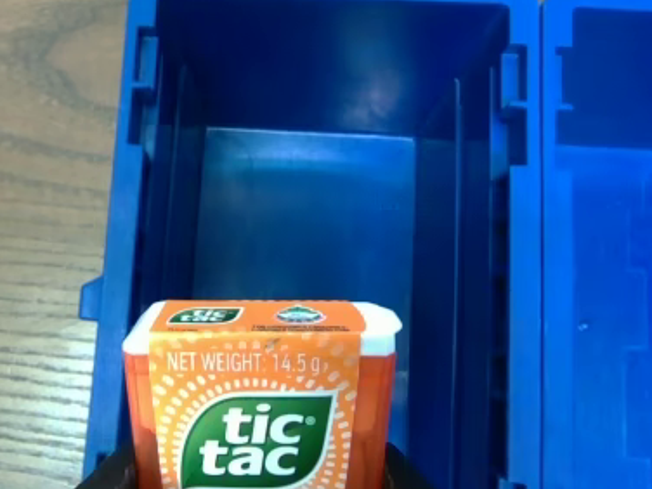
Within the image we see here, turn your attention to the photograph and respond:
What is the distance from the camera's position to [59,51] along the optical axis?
22.0 centimetres

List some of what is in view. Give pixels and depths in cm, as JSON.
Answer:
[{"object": "held mint box", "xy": [264, 451], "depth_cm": 7.7}, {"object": "blue tray", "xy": [160, 165], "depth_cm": 14.2}]

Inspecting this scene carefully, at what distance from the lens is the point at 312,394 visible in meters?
0.076

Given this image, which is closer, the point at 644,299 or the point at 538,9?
the point at 538,9

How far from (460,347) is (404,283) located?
4.9cm

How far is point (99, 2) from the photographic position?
0.226 meters

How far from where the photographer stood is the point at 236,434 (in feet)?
0.249

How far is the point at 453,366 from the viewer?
0.537ft

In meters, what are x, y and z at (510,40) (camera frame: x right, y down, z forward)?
(0.042, -0.047, 0.138)

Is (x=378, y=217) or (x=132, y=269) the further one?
(x=378, y=217)

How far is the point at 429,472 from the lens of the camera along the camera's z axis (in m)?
0.175

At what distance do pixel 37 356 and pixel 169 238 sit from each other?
0.282 feet

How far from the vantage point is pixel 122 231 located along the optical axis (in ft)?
0.398

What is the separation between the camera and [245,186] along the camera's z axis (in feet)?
0.677

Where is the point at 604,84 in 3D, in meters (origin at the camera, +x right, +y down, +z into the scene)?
(0.080, -0.046, 0.177)

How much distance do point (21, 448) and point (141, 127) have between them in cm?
13.5

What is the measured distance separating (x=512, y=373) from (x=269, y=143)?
0.403ft

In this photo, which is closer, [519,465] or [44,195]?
[519,465]
